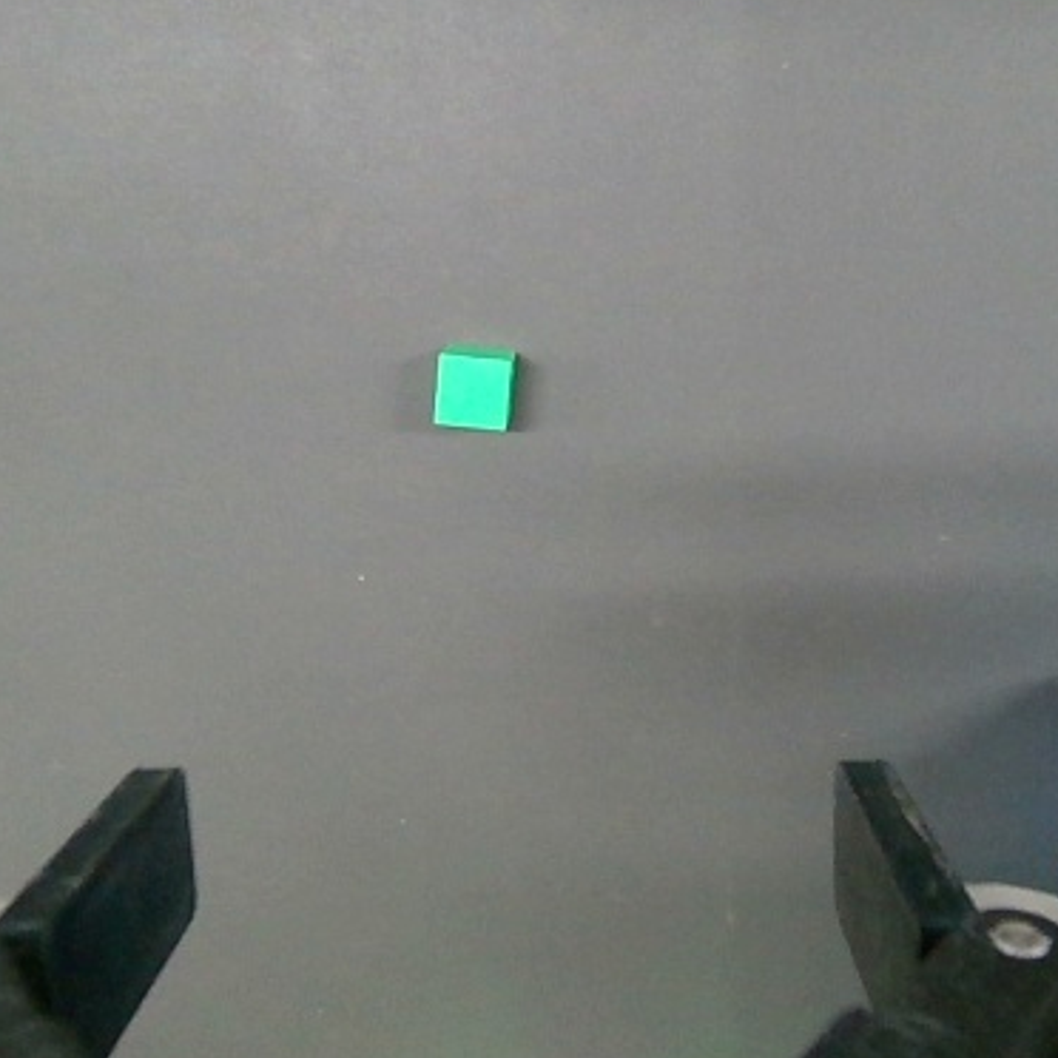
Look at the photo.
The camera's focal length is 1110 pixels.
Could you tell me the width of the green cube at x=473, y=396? 3.7 cm
